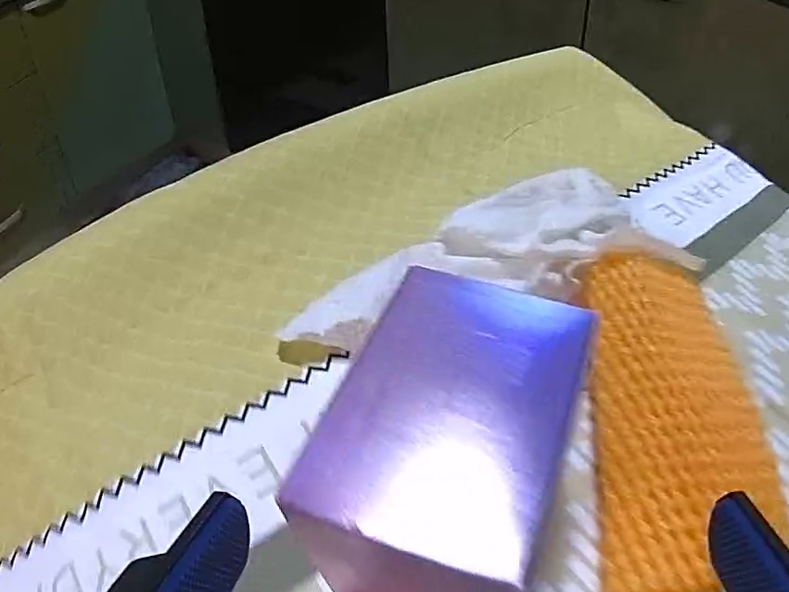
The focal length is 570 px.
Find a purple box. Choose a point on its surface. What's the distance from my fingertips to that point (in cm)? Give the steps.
Where the fingertips would meet: pixel (473, 492), depth ≈ 13.1 cm
Purple box: pixel (417, 495), depth ≈ 11.1 cm
Ahead = object depth − fingertip depth = 11.1 − 13.1 = -2.0 cm
Right of the fingertips ≈ -1.1 cm
Down from the fingertips ≈ -0.5 cm
Straight-line distance = √(ahead² + right² + down²) = √((-2.0)² + (-1.1)² + (-0.5)²) = 2.3 cm
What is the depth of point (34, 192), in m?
1.174
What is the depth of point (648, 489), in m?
0.170
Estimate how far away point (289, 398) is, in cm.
21.2
